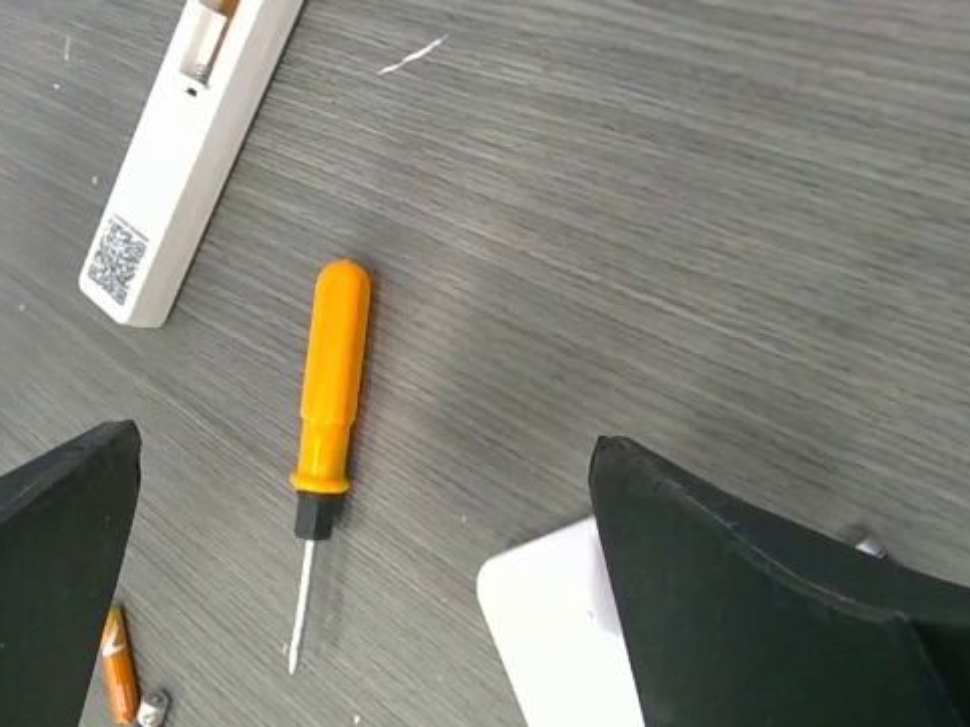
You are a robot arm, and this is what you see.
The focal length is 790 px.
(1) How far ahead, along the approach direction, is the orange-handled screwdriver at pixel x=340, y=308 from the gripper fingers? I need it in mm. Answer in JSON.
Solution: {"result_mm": 87}
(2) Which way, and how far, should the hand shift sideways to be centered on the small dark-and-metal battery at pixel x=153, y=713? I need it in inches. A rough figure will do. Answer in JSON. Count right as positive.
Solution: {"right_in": -3}
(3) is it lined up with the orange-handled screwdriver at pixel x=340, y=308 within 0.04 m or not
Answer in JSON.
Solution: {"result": false}
